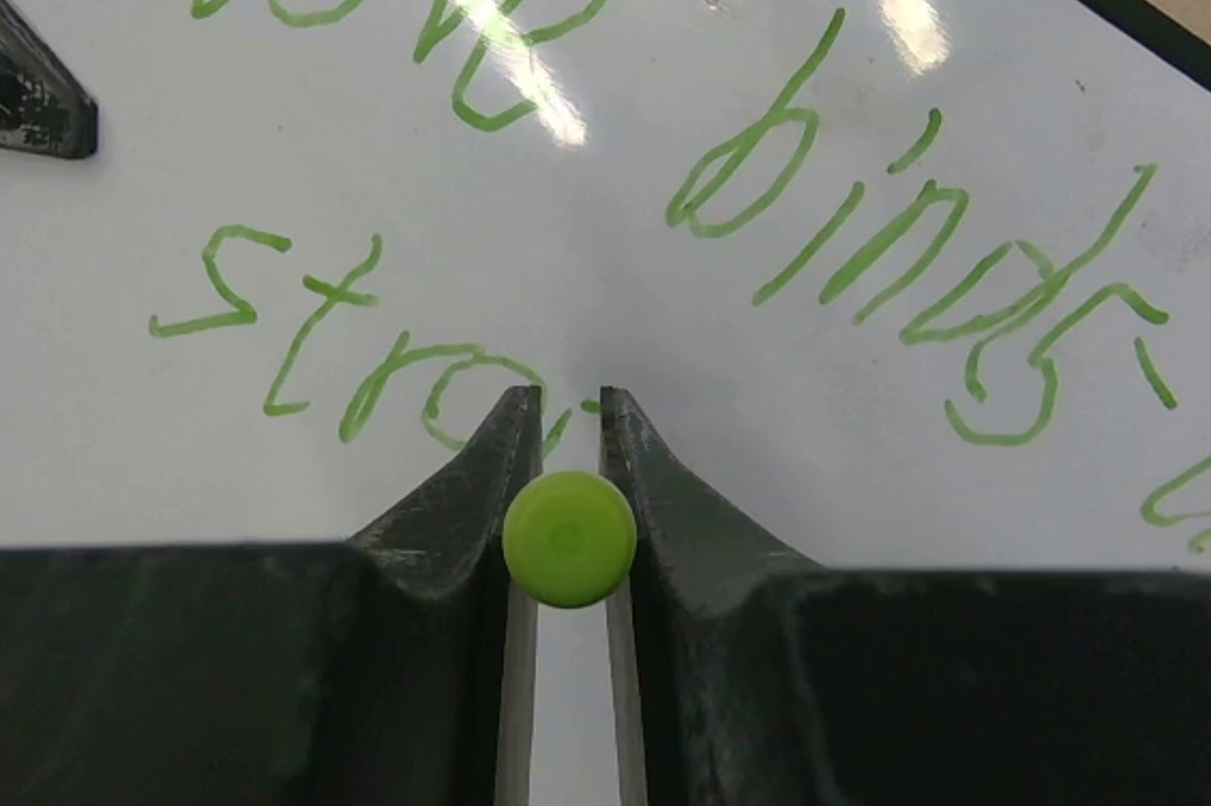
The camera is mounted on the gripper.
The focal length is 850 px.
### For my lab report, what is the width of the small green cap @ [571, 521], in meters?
Probably around 0.013 m.

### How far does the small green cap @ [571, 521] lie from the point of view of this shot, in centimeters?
I'd estimate 8.7 cm.

